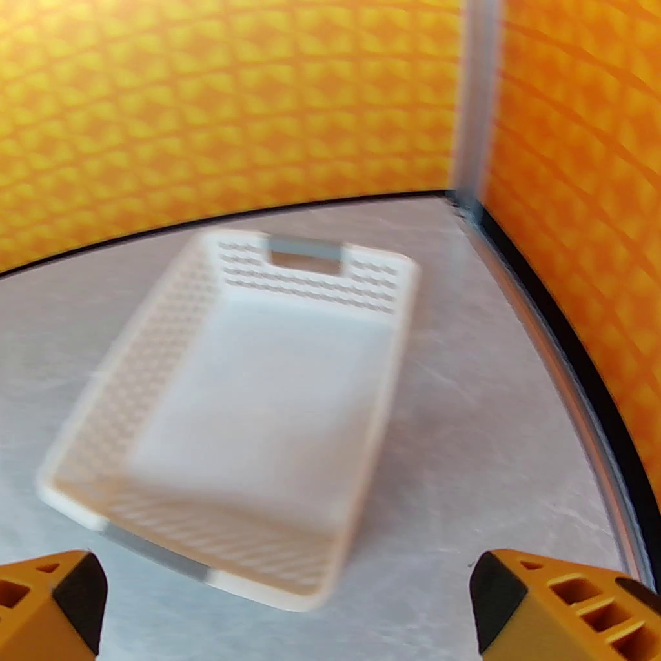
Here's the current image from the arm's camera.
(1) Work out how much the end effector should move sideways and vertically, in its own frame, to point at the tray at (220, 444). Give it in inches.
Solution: Left 2.1 in and down 5.7 in.
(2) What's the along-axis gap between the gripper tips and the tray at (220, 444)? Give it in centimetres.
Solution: 22.7 cm.
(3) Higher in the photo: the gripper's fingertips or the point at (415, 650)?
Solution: The gripper's fingertips.
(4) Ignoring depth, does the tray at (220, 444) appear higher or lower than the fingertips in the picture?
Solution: Higher.
